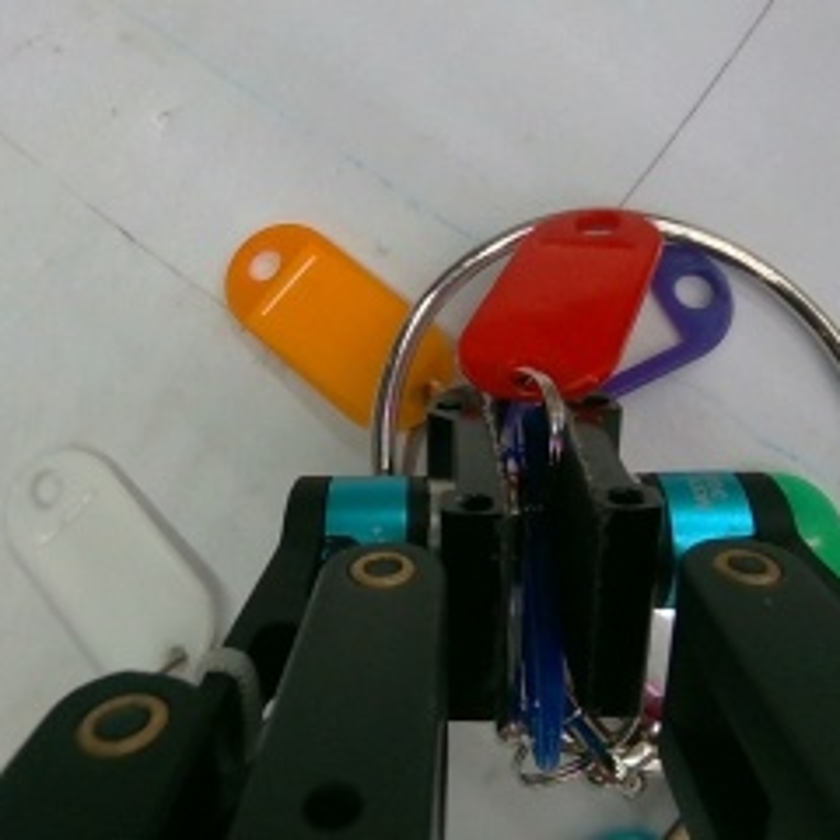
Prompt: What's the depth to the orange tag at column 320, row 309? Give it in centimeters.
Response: 13.7

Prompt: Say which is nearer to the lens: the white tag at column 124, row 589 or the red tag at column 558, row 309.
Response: red tag

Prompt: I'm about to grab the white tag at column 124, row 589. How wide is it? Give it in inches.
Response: 0.9

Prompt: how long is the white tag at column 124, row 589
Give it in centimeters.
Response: 4.2

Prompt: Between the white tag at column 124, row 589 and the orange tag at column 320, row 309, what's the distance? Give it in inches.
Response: 2.4

